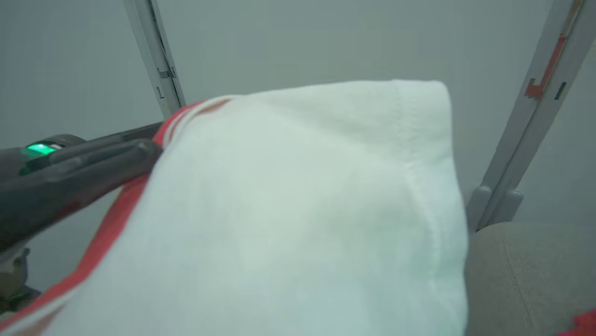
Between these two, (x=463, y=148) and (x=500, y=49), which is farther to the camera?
(x=463, y=148)

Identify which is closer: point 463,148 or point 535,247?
point 535,247

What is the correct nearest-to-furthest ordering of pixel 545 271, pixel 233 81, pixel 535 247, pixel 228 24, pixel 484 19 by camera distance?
1. pixel 545 271
2. pixel 535 247
3. pixel 484 19
4. pixel 228 24
5. pixel 233 81

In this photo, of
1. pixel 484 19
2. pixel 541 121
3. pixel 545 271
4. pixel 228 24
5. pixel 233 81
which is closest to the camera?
pixel 545 271

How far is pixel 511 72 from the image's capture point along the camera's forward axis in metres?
0.441

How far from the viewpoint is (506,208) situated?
0.564 metres

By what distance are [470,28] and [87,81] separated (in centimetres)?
84.3

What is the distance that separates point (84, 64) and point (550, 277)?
3.005 ft

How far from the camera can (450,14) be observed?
1.413 feet

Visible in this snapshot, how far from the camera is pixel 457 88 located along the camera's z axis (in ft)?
1.607

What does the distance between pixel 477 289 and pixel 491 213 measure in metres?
0.388

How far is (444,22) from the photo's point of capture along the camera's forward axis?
440 mm

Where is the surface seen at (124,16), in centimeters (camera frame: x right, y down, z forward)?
(-45.1, -39.2, 57.6)

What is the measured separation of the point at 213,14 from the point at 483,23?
2.036ft

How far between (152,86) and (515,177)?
1.000 metres

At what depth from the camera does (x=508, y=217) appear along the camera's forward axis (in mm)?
571

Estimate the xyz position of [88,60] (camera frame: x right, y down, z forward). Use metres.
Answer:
(-0.493, -0.252, 0.520)

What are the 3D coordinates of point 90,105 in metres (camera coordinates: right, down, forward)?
(-0.502, -0.149, 0.538)

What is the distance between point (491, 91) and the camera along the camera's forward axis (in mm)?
470

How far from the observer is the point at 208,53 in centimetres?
67.4

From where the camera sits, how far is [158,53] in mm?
699

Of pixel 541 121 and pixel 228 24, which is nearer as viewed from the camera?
pixel 541 121

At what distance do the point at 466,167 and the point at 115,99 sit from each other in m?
0.913
